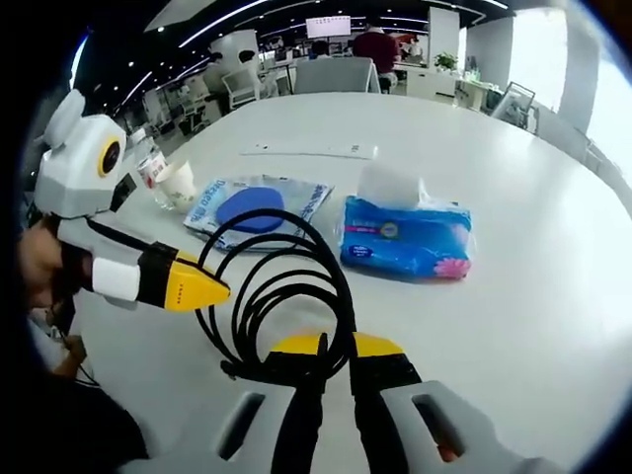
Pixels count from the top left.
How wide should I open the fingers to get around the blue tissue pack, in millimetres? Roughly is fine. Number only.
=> 63
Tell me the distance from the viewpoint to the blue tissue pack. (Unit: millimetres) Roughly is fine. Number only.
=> 200
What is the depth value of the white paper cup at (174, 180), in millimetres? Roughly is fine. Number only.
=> 253
